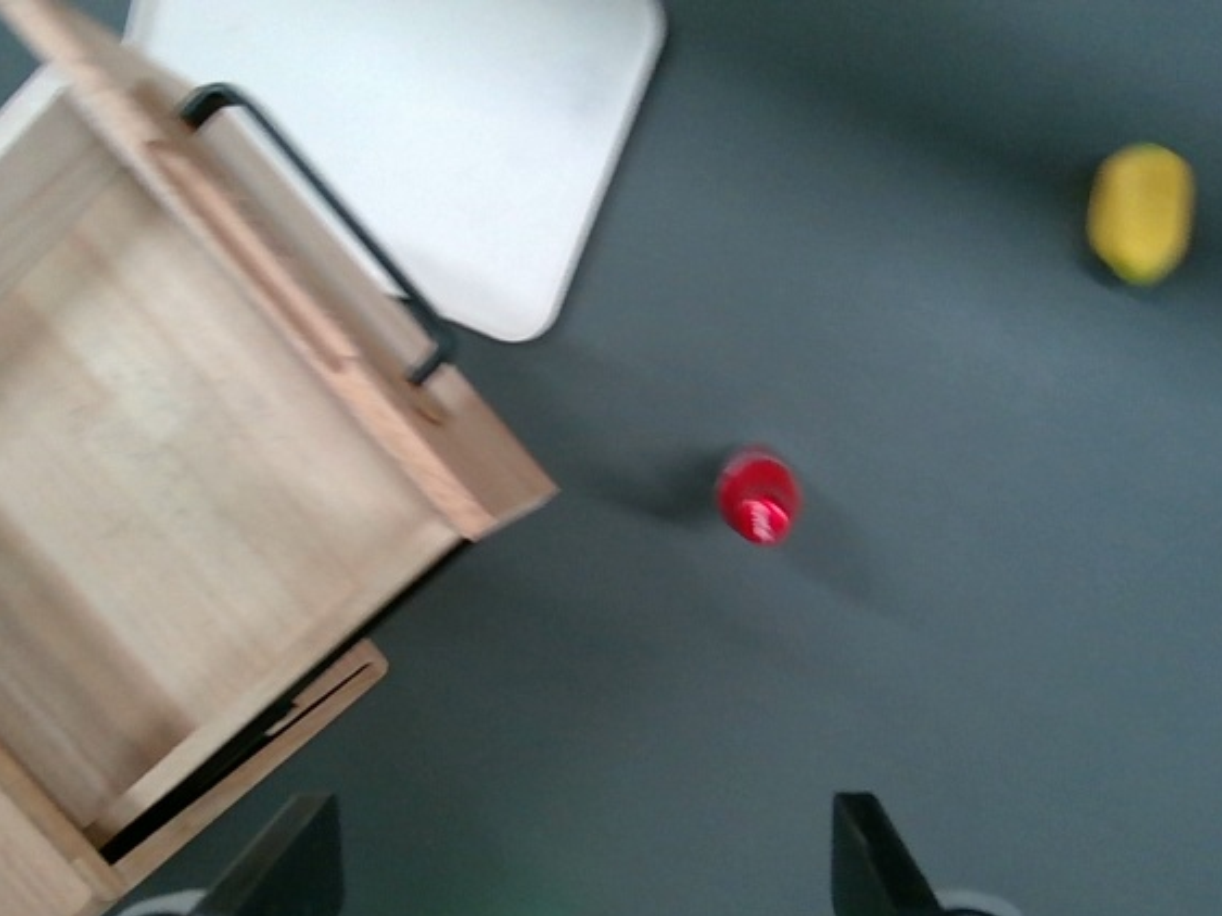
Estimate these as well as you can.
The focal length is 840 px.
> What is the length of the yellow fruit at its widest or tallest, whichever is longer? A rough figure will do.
9 cm
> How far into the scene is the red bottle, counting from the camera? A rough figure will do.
48 cm
